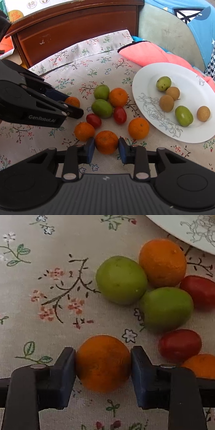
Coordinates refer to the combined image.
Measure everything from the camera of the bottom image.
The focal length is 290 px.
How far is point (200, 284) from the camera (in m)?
0.189
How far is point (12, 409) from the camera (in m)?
0.072
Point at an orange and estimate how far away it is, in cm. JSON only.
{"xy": [103, 362], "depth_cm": 13.6}
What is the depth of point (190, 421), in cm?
6.7
